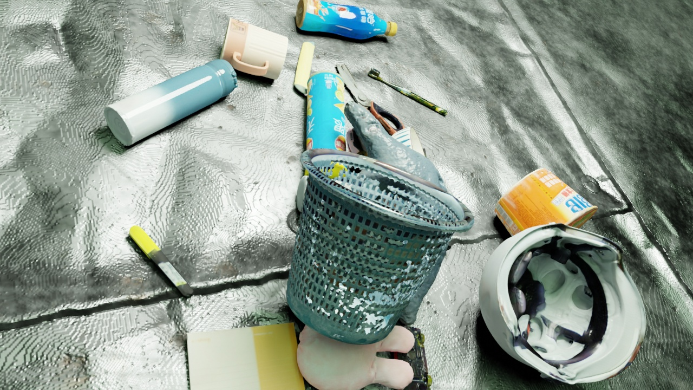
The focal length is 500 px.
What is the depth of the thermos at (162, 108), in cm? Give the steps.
Edges: (110, 130), (233, 68)
Real size across the view ≈ 21.8 cm
Size in the image = √((233 − 110)² + (130 − 68)²) = 138 px
Distance from the camera = focal length × real size / size in the image = 500 × 21.8 / 138 = 79.0 cm
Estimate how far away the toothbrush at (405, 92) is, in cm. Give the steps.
Edges: (369, 71), (447, 112)
Real size across the view ≈ 18.3 cm
Size in the image = √((447 − 369)² + (112 − 71)²) = 88 px
Distance from the camera = focal length × real size / size in the image = 500 × 18.3 / 88 = 104.0 cm
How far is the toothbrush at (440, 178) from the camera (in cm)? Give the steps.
Edges: (426, 149), (450, 248)
Real size across the view ≈ 18.4 cm
Size in the image = √((450 − 426)² + (248 − 149)²) = 102 px
Distance from the camera = focal length × real size / size in the image = 500 × 18.4 / 102 = 90.2 cm
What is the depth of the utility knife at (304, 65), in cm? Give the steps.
Edges: (308, 41), (300, 92)
Real size across the view ≈ 10.0 cm
Size in the image = √((308 − 300)² + (92 − 41)²) = 52 px
Distance from the camera = focal length × real size / size in the image = 500 × 10.0 / 52 = 96.2 cm
